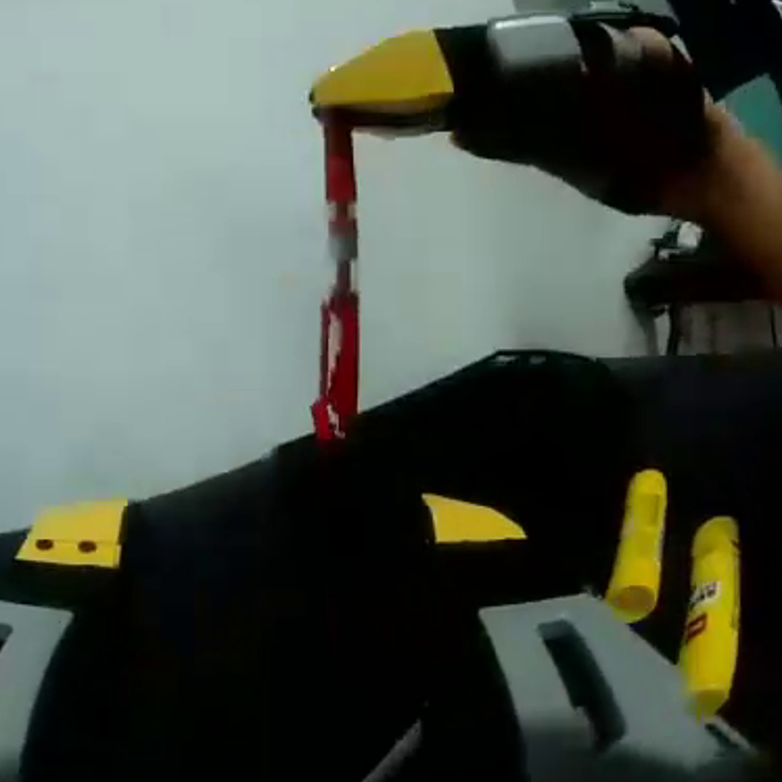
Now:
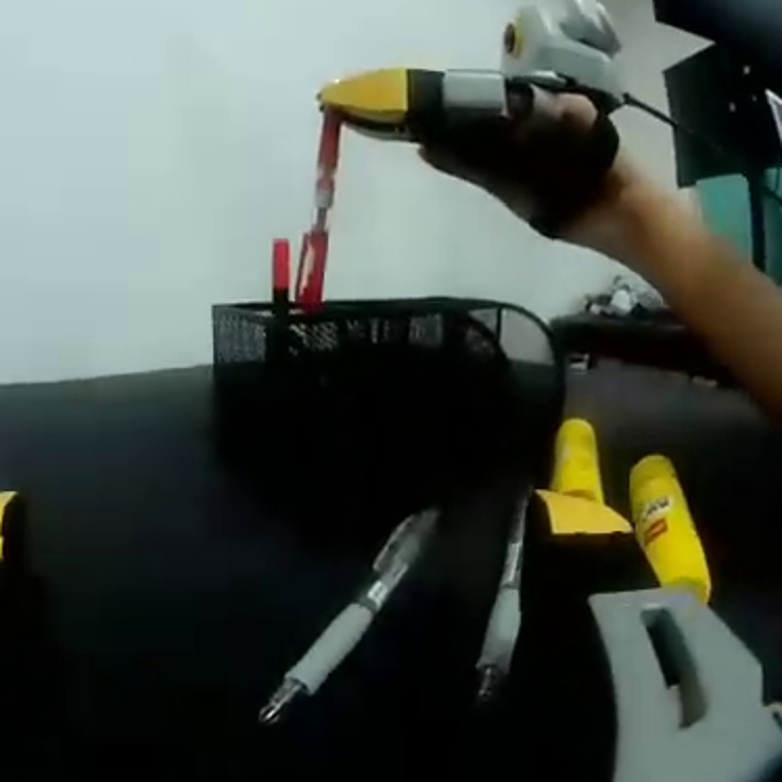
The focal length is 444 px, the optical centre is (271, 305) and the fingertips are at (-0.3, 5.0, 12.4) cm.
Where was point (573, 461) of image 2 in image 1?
[635, 538]
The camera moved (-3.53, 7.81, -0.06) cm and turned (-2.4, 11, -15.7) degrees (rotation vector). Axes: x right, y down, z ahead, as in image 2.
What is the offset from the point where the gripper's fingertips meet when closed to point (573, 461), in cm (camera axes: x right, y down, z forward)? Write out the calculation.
Same point in image 1: (635, 538)
Lens distortion: too large to triangulate
Depth by eye ~ 18.1 cm
Right of the camera ~ 15.7 cm
Down from the camera ~ 8.1 cm
From the fingertips = (right, down, depth) - fingertips = (15.7, 8.1, 18.1) - (-0.3, 5.0, 12.4) = (16.0, 3.1, 5.7) cm
Between the fingers? no
